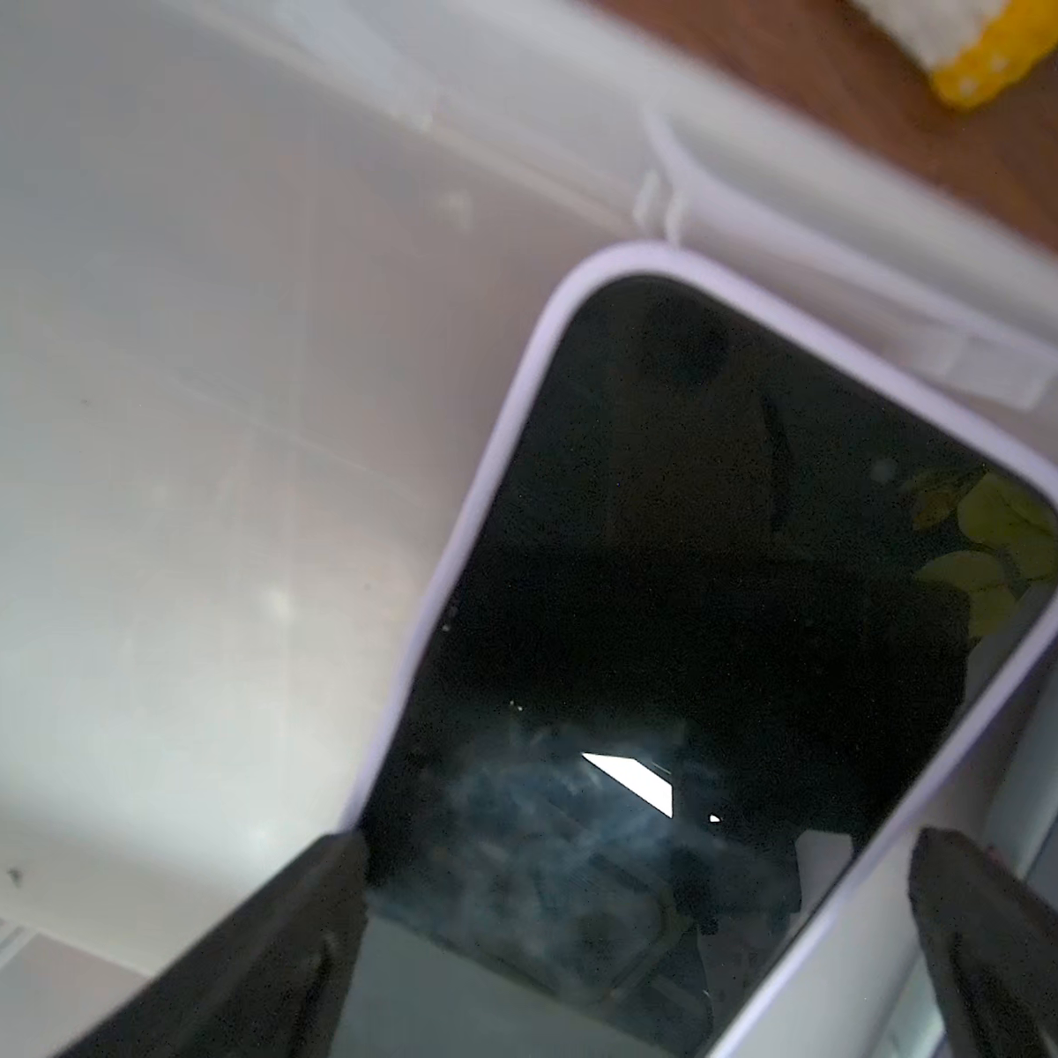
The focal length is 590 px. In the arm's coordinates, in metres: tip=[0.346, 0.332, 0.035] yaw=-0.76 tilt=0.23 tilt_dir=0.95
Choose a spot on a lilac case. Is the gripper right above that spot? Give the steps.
Lilac case: pixel (704, 595)
Where the gripper would land: (609, 789)
Error right in the picture ≈ 0.014 m
Error up in the picture ≈ 0.042 m
Picture right, in the arm's axes = (cos(yaw), sin(yaw)) = (cos(-0.76), sin(-0.76)) = (0.725, -0.689)
Picture up, in the arm's axes = (-sin(yaw), cos(yaw)) = (0.689, 0.725)
Move = error right × picture right + error up × picture up = 0.014 × (0.725, -0.689) + 0.042 × (0.689, 0.725) = (0.039, 0.021) m
Goal = tip + move = (0.346, 0.332) + (0.039, 0.021) = (0.385, 0.353) m
Distance to move = √(0.039² + 0.021²) = 0.044 m
Lined up (within 0.02 m)? 0.044 ≥ 0.02, so no
